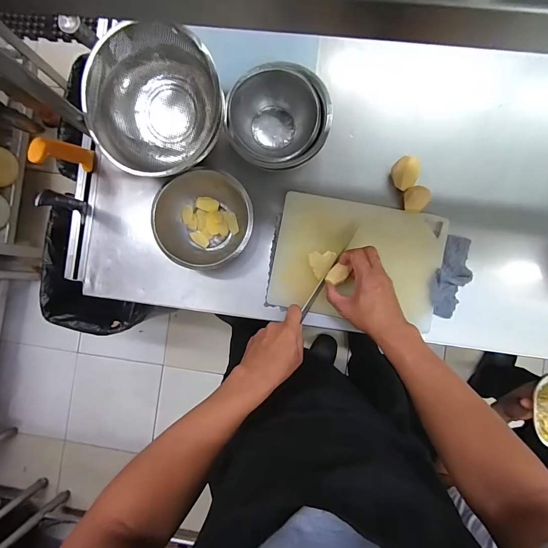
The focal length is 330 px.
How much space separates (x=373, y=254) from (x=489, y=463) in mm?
308

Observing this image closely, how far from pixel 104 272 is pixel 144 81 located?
1.152ft

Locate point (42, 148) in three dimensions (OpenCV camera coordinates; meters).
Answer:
(-0.364, -0.198, 0.526)

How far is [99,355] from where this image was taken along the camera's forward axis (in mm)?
1544

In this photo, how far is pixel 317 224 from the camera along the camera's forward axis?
596 millimetres

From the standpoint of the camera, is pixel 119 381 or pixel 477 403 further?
pixel 119 381

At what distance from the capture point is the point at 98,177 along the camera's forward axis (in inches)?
25.85

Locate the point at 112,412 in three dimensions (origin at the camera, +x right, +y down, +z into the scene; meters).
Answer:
(-0.751, 0.650, 1.535)

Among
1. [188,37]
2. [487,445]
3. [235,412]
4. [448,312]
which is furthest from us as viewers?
[448,312]

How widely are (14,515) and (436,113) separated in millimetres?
2003

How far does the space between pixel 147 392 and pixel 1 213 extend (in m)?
0.958

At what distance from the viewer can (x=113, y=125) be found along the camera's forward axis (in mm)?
574

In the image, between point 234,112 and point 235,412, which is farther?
point 234,112

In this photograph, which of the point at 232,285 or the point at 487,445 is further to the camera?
the point at 232,285

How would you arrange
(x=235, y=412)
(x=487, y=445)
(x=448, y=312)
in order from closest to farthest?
(x=487, y=445)
(x=235, y=412)
(x=448, y=312)

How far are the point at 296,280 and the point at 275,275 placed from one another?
40mm

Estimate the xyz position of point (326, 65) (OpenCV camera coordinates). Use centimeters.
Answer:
(9.8, -39.1, 62.2)

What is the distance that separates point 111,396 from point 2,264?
0.813 m

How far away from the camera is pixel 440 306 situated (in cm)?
57.3

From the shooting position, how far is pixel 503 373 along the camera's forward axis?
1.317 metres

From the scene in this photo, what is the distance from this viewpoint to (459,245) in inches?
22.81

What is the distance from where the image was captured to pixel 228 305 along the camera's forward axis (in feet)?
2.054

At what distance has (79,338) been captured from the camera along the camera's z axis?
1537 mm
